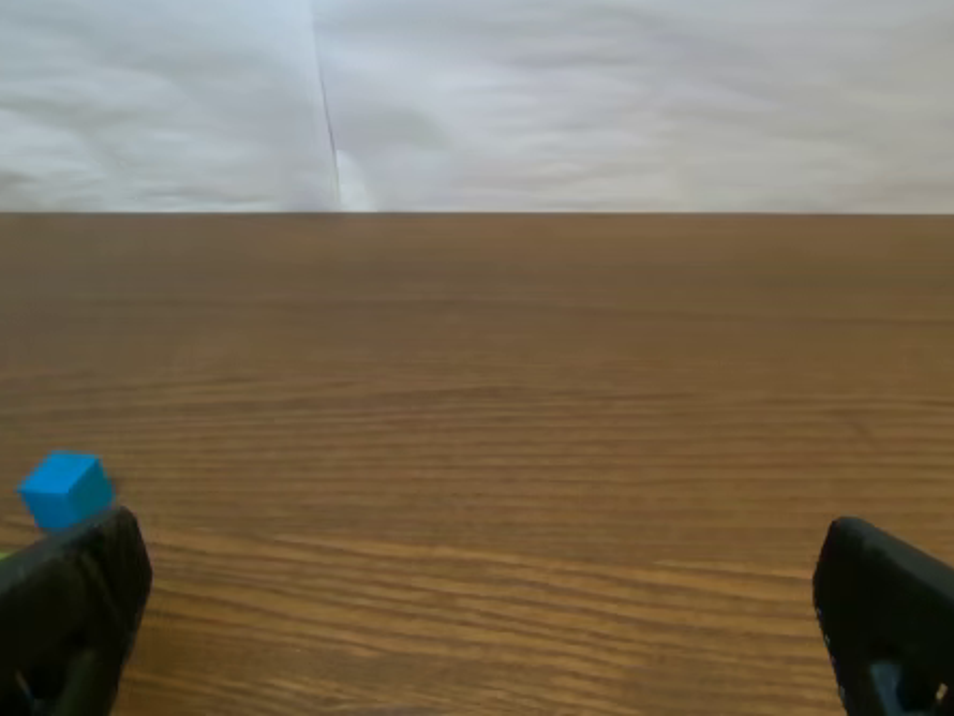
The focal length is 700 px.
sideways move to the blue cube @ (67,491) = 20cm to the left
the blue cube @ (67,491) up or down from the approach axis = down
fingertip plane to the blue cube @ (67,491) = 18cm
